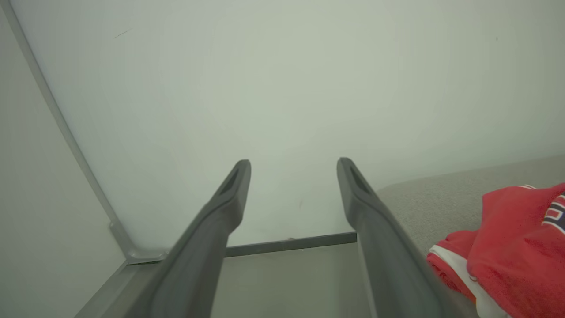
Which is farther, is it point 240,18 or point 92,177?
point 92,177

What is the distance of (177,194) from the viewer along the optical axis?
834 millimetres

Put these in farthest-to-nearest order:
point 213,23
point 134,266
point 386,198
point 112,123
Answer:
point 134,266 > point 112,123 > point 213,23 > point 386,198

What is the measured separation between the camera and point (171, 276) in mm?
59

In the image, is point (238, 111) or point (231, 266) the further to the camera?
point (231, 266)

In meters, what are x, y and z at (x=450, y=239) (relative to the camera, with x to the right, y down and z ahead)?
(0.213, 0.083, 0.274)

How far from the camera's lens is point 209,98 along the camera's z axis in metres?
0.666

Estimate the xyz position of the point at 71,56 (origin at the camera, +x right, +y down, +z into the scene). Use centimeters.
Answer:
(-67.0, -37.2, 65.4)

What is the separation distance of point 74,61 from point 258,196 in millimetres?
733

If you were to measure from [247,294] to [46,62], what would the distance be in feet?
3.346

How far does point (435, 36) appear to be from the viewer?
529mm

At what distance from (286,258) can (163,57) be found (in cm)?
80.2

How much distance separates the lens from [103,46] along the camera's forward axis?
632mm

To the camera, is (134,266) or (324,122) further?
(134,266)

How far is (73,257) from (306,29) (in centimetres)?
103.7

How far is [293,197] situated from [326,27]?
52.2 cm

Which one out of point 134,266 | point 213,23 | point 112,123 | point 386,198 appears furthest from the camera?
point 134,266

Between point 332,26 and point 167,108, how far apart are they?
54.1cm

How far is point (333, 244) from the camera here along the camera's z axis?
86.9 cm

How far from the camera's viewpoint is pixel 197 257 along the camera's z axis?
66 mm

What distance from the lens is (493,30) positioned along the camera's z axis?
0.505 meters

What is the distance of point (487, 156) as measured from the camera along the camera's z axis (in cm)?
65.3

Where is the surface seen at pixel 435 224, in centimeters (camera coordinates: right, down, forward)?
(24.2, 8.0, 34.3)
